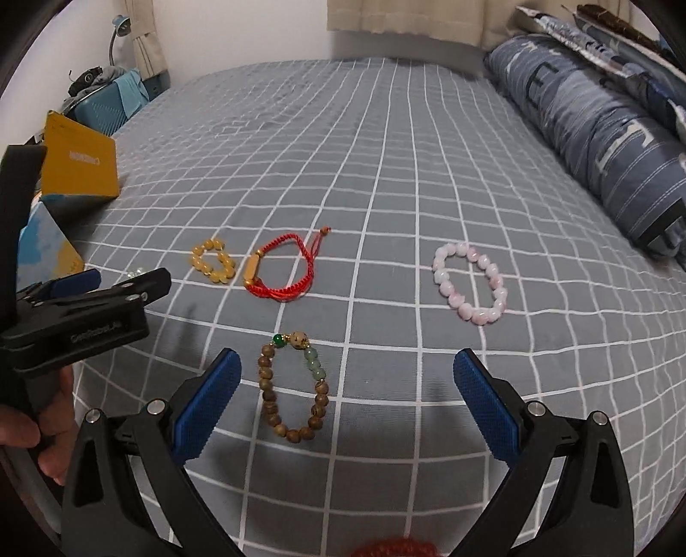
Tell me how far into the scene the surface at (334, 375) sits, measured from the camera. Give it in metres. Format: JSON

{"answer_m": 0.160}

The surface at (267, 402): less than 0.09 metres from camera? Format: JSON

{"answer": false}

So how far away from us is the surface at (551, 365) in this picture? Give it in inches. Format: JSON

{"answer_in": 6.1}

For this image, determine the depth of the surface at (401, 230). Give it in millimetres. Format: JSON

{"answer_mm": 244}

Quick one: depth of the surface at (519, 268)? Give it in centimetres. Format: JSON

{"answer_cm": 21.3}

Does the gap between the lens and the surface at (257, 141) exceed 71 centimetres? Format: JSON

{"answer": false}

